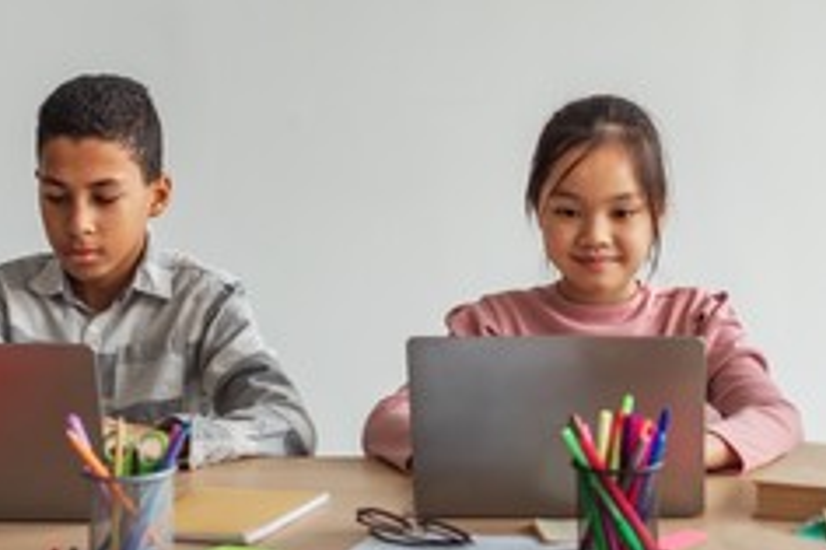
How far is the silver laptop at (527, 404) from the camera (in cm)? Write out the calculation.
Edge pixels: (411, 427), (704, 427)
Actual size ≈ 24.3 cm
Apparent size = 704 - 411 = 293 px
Focal length ≈ 1620 px
Depth = focal length * actual size / apparent size = 1620 * 24.3 / 293 = 134.4 cm
